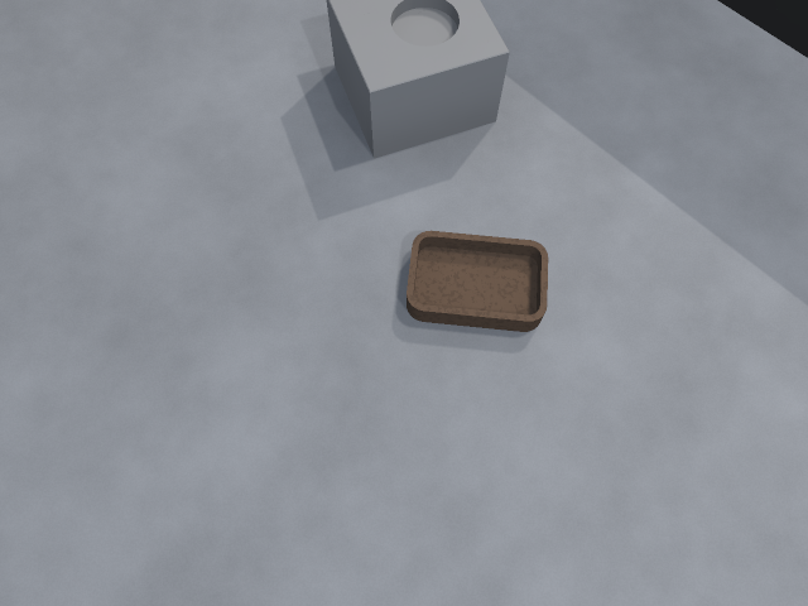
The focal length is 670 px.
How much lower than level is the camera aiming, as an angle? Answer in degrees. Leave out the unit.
66
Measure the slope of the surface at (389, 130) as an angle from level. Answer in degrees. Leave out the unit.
90
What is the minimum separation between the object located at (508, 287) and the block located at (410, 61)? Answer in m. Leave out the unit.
0.061
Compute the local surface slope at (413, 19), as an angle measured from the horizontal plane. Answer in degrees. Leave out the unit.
0
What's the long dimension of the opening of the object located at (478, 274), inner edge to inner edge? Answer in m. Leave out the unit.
0.062
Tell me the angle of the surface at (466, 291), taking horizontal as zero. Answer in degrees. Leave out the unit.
0
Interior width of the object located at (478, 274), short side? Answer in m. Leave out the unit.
0.038
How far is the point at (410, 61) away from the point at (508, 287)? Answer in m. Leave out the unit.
0.124
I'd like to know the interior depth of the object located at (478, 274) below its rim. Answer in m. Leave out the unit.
0.011
